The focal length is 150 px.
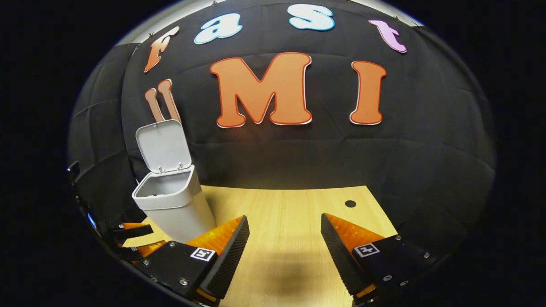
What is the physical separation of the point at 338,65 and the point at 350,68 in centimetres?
5.2

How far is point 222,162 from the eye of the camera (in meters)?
0.668

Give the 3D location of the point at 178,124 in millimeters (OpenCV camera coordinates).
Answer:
(-319, -114, 413)

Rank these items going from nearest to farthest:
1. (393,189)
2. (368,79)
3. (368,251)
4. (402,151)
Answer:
(368,251) < (368,79) < (402,151) < (393,189)

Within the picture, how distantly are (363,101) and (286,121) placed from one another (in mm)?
331

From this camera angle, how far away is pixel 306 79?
0.464 meters

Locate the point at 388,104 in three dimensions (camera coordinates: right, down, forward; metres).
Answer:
(0.503, -0.246, 0.457)

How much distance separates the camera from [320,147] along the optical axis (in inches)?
23.49

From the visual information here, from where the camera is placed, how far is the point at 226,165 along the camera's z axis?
0.676m

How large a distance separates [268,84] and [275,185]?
1.730 ft

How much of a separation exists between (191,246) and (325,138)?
0.593 m

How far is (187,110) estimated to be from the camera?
53.0 cm

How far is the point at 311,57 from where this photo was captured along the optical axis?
41.5cm

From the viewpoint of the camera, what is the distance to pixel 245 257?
14.45 inches

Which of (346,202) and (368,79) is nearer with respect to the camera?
(368,79)

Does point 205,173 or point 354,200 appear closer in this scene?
point 354,200

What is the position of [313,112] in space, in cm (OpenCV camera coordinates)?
(15.2, -17.7, 52.7)

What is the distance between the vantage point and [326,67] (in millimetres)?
430

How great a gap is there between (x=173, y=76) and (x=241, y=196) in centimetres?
75.9

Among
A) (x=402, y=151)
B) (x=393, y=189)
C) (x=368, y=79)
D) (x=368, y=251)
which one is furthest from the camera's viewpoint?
(x=393, y=189)

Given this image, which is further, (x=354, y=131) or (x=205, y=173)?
(x=205, y=173)

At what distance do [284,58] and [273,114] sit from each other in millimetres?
255

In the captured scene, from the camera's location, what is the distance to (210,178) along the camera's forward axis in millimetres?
730
